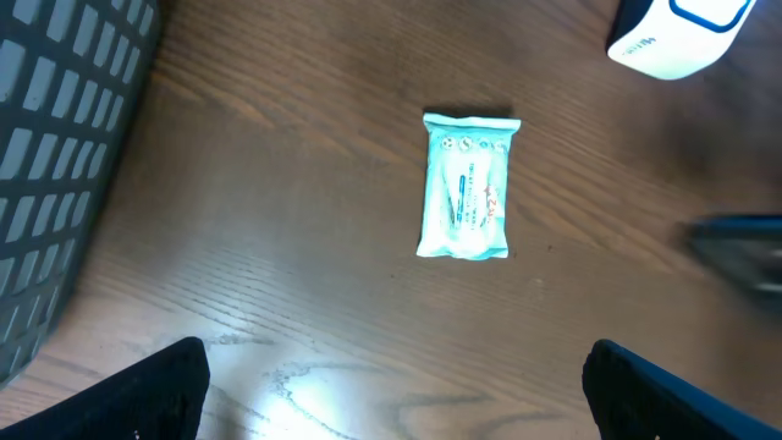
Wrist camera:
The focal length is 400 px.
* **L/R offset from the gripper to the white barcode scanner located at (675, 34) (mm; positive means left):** -252
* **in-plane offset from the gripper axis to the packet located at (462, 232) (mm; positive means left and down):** (-63, 96)
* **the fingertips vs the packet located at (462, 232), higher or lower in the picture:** lower
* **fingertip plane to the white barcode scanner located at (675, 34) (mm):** 318
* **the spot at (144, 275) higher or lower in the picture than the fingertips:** higher
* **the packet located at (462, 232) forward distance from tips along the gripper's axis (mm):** 248
